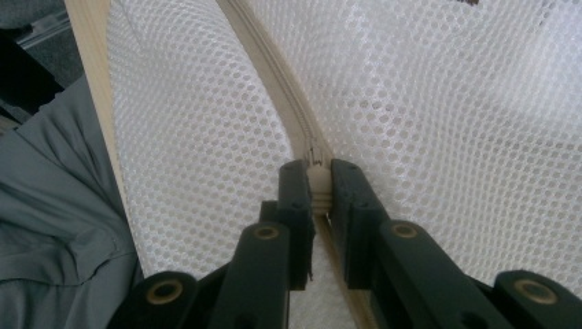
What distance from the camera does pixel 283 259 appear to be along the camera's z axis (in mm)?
61

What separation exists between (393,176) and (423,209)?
2.4cm

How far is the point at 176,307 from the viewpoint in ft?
0.171

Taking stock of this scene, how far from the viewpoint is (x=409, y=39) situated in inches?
5.25

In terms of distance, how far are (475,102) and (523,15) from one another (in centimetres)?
4.3

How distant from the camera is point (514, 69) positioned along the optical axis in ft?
0.448

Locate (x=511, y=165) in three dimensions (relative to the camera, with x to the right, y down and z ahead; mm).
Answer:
(103, 0, 138)

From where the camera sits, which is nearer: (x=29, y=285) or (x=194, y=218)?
(x=194, y=218)

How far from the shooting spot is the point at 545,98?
13.4cm

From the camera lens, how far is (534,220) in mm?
134

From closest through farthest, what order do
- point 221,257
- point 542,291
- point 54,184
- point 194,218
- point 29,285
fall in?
1. point 542,291
2. point 221,257
3. point 194,218
4. point 29,285
5. point 54,184

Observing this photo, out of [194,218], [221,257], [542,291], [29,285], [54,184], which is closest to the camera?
[542,291]

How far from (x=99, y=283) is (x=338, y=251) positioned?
0.671 feet

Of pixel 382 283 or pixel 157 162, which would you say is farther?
pixel 157 162

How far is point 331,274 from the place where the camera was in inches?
3.69

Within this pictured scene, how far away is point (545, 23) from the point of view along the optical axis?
0.133 metres

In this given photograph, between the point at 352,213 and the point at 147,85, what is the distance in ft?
0.402

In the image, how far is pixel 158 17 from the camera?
148 mm

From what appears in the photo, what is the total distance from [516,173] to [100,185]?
0.921ft

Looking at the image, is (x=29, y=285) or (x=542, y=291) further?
(x=29, y=285)

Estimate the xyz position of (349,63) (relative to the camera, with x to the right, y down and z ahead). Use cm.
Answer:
(2.6, -4.4, 13.1)

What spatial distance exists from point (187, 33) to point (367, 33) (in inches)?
3.15

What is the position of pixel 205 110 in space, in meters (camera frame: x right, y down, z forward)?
(-0.034, -0.021, 0.117)
